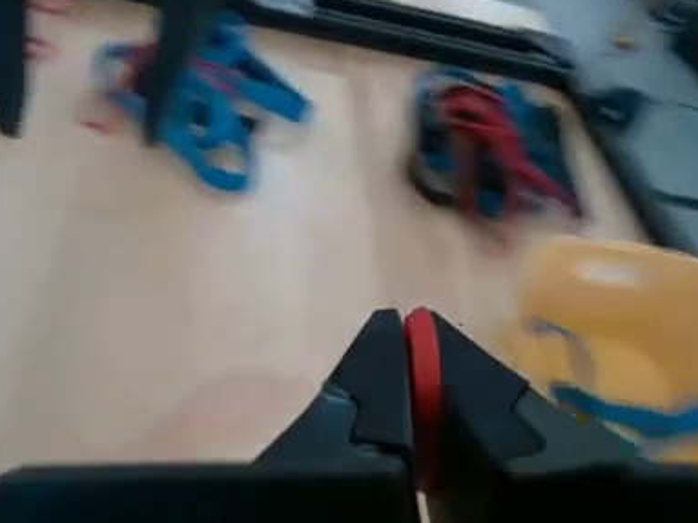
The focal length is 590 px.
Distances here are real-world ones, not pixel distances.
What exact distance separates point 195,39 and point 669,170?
2.51 m

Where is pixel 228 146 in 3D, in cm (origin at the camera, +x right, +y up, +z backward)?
(-8.5, 8.1, -41.7)

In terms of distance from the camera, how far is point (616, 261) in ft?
1.11

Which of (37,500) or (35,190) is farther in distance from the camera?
(35,190)

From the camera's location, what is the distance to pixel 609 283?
0.35 meters

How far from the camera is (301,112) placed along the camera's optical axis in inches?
17.63

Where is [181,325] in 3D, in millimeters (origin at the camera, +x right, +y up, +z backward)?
(-89, -34, -315)

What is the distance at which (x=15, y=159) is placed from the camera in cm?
35.9

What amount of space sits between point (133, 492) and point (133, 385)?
27.1cm

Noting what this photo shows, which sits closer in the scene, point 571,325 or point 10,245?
point 10,245

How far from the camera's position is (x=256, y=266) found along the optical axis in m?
0.36

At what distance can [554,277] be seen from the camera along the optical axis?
1.096 ft

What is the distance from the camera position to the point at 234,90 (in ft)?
1.42

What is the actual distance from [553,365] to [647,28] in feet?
11.53

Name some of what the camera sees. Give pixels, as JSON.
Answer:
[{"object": "red band", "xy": [420, 365]}]

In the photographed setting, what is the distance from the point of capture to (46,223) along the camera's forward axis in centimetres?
33.4

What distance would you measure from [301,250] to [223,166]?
3.41 inches

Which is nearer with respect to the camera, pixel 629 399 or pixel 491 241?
pixel 629 399
